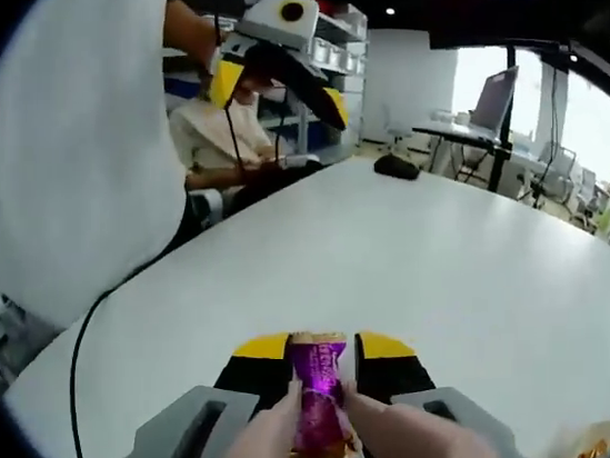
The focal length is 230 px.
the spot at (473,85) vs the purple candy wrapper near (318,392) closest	The purple candy wrapper near (318,392)
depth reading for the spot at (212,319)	16.5 centimeters
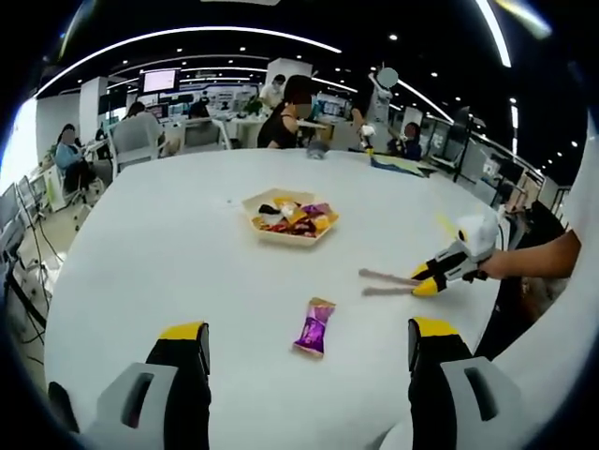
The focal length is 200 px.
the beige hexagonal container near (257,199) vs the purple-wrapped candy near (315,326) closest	The purple-wrapped candy
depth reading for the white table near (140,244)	30.5 centimeters
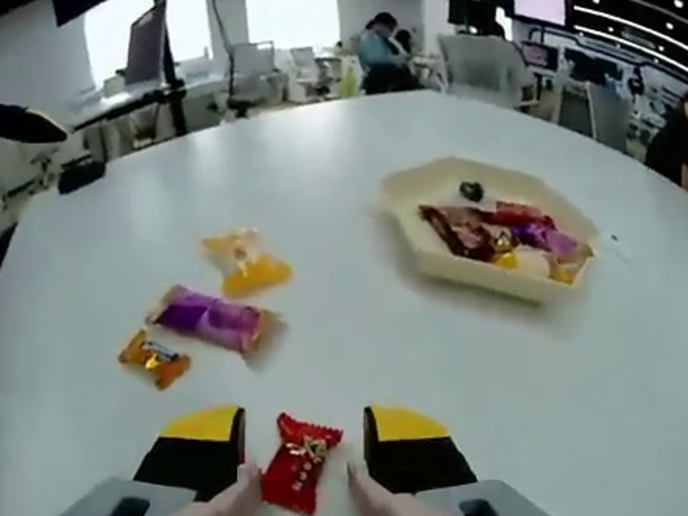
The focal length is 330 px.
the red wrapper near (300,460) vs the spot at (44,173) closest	The red wrapper near (300,460)
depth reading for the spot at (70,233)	30.1 centimeters
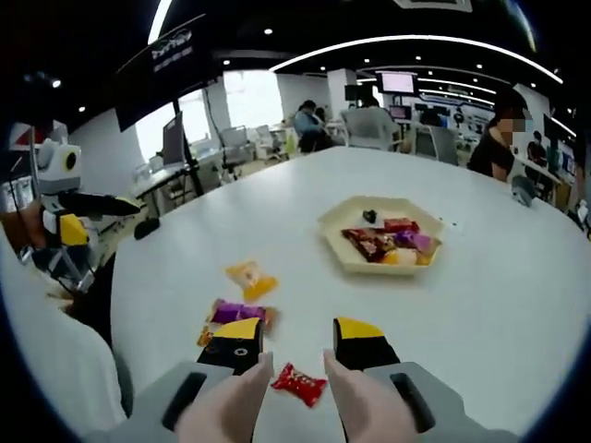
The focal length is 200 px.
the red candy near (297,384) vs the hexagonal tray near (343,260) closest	The red candy
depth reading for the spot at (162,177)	64.9 centimeters
